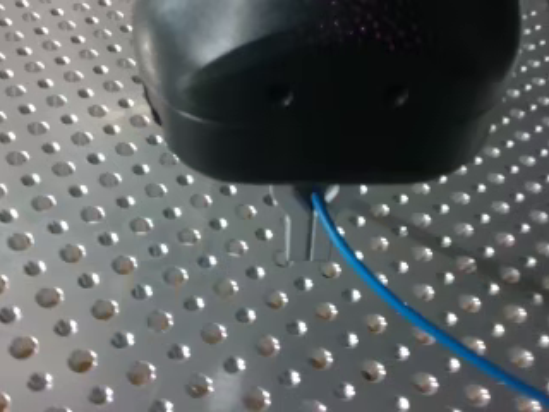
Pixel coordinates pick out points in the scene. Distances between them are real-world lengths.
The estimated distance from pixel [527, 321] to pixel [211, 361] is 0.133 m.
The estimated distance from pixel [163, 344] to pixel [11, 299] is 0.057 m.
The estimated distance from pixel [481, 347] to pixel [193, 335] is 0.113 m.
